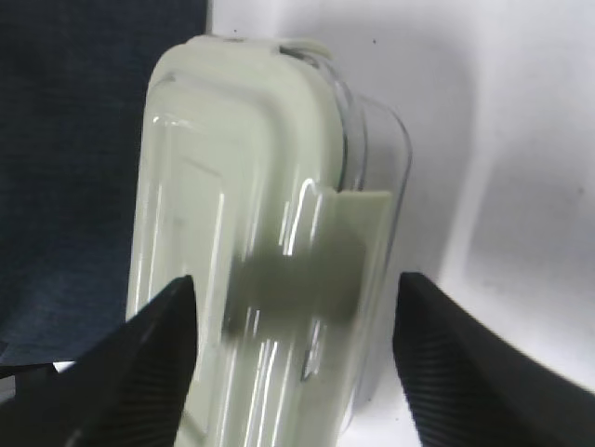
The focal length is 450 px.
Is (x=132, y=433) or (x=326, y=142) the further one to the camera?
(x=326, y=142)

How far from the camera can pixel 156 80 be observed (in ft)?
0.548

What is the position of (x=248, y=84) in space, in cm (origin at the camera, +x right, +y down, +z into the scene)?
(-1.4, -3.3, 12.4)

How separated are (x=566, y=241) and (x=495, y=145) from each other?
0.106 ft

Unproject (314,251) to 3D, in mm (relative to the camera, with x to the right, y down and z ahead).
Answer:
(4, 11, 113)

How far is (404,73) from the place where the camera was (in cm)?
15.5

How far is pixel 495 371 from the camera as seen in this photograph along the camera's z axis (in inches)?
2.95

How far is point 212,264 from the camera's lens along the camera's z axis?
0.139m

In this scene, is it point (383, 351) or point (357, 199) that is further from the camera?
point (383, 351)

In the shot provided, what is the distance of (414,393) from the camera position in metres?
0.105

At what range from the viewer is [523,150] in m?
0.127

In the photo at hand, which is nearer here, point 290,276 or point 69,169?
point 290,276

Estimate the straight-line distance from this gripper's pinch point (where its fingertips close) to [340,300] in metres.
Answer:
0.012

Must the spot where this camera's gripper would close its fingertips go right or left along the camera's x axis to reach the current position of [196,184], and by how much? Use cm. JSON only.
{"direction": "left", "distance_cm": 3.2}

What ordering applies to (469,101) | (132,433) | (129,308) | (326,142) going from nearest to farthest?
(132,433), (326,142), (469,101), (129,308)

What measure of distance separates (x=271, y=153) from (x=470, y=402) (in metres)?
0.070

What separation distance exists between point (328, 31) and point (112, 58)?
111mm

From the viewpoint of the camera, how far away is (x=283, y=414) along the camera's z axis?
12.5 cm

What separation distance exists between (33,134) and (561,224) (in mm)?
211

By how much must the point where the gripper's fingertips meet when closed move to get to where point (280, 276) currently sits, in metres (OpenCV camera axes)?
(-0.004, -0.007, -0.003)

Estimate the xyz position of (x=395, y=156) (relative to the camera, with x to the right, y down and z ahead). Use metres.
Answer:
(0.030, -0.015, 0.140)

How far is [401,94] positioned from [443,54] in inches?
0.74

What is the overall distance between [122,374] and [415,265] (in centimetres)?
10.6

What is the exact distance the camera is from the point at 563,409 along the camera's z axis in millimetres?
64

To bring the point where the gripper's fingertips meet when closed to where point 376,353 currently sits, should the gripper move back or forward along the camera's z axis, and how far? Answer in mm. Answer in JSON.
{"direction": "forward", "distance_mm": 48}

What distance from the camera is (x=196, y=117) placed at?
5.62 inches

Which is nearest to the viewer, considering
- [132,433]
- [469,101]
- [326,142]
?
[132,433]
